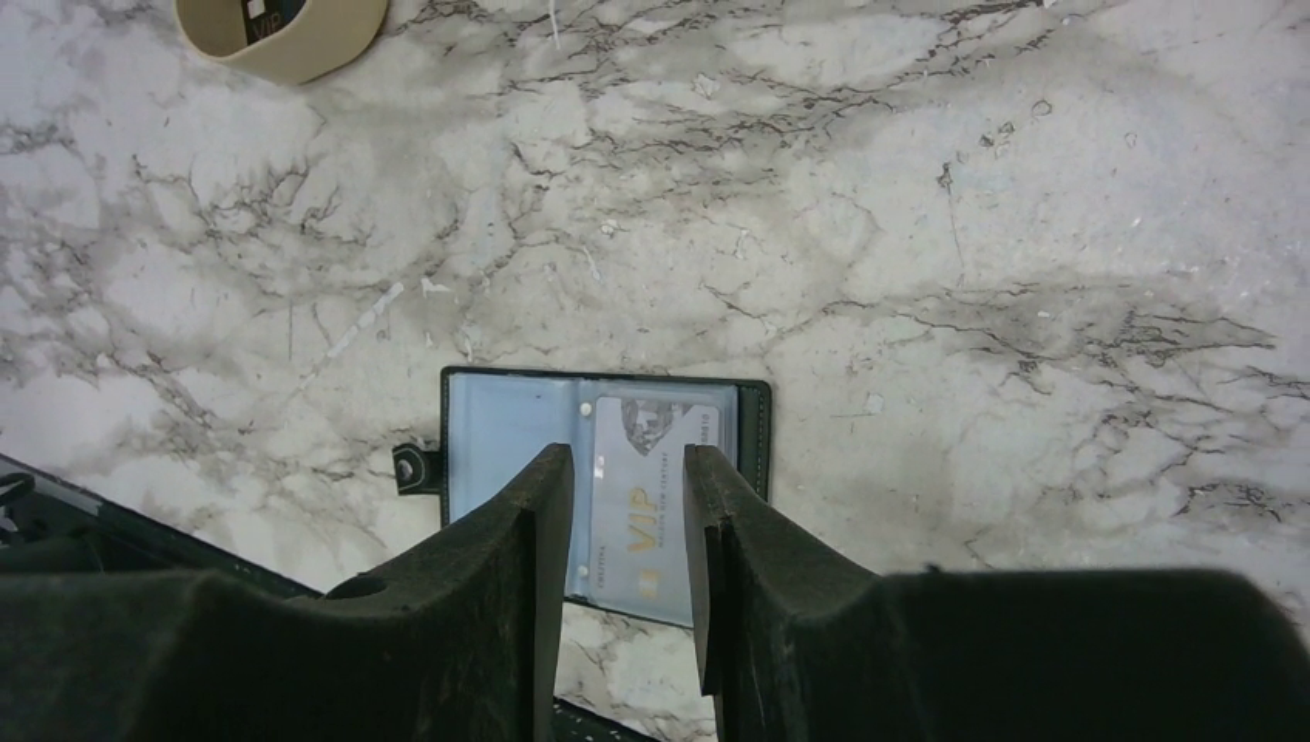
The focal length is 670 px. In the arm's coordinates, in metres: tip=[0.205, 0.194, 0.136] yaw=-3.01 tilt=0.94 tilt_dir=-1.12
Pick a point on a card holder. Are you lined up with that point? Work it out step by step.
Card holder: pixel (624, 418)
Going straight down, the gripper lands at: (762, 419)
Gap right in the picture ~ -0.055 m
Gap up in the picture ~ 0.000 m
Picture right, in the arm's axes = (cos(yaw), sin(yaw)) = (cos(-3.01), sin(-3.01)) = (-0.991, -0.131)
Picture up, in the arm's axes = (-sin(yaw), cos(yaw)) = (0.131, -0.991)
Move = gap right * picture right + gap up * picture up = -0.055 * (-0.991, -0.131) + 0.000 * (0.131, -0.991) = (0.055, 0.007) m
New position = tip + move = (0.205, 0.194) + (0.055, 0.007) = (0.260, 0.201) m
Length of the move = sqrt(0.055**2 + 0.007**2) = 0.055 m
Lined up (within 0.02 m)? 0.055 >= 0.02, so no
